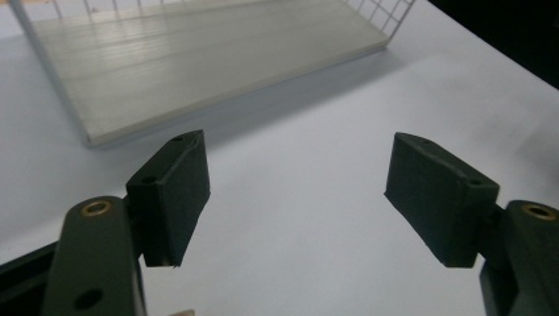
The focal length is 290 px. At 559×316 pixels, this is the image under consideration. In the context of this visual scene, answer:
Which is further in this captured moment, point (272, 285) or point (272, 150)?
point (272, 150)

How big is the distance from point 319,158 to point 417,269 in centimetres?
12.3

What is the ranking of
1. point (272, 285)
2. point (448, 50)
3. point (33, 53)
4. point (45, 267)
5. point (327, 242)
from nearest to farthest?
point (45, 267), point (272, 285), point (327, 242), point (33, 53), point (448, 50)

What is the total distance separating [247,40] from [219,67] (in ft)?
0.203

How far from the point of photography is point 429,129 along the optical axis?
1.105 ft

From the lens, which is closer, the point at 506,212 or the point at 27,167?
the point at 506,212

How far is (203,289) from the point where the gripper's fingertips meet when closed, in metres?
0.131

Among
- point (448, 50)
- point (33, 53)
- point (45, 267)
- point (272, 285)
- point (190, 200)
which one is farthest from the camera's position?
point (448, 50)

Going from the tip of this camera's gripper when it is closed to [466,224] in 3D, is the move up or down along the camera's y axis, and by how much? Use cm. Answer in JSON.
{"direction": "down", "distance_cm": 2.2}

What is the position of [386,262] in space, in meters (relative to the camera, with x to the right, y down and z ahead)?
(0.086, 0.084, 0.228)

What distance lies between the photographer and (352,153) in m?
0.285

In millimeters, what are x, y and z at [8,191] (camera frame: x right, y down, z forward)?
(-182, 22, 191)

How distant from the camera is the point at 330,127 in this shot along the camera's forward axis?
11.78 inches

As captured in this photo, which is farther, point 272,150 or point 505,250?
point 272,150

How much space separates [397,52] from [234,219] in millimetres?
355

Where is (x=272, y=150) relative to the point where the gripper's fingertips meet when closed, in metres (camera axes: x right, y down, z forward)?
(-0.012, -0.002, 0.156)

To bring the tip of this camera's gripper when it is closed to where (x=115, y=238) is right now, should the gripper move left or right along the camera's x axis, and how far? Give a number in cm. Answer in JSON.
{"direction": "left", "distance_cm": 3.9}

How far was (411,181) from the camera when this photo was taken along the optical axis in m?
0.094

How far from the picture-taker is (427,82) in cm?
39.5

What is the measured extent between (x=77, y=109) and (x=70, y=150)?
0.033 metres

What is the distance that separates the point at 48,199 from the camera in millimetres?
194

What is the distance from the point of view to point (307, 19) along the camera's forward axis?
1.253ft

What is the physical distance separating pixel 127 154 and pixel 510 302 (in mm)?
240

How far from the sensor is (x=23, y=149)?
0.686 ft

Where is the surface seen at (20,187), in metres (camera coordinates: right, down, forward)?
(-0.177, 0.020, 0.194)

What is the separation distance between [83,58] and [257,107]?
162mm

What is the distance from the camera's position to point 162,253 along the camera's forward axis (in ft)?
0.249
